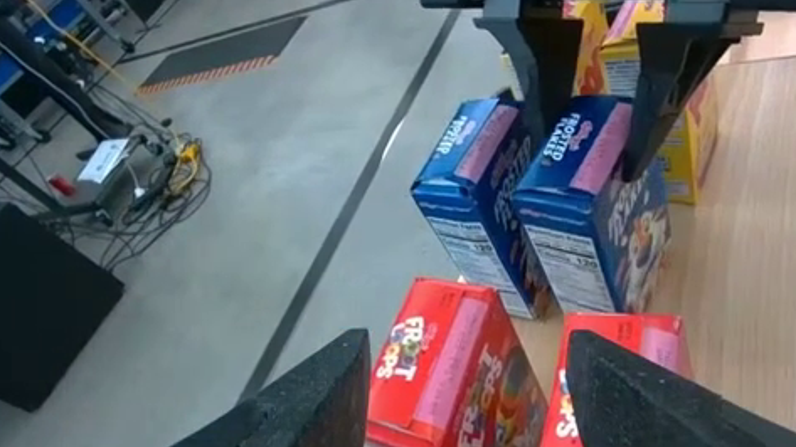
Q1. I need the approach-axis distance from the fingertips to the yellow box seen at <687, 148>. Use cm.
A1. 22.6 centimeters.

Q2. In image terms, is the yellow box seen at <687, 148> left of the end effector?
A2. No.

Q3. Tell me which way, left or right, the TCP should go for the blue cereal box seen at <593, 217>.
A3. Right.

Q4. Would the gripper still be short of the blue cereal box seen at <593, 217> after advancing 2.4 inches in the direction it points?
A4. Yes.

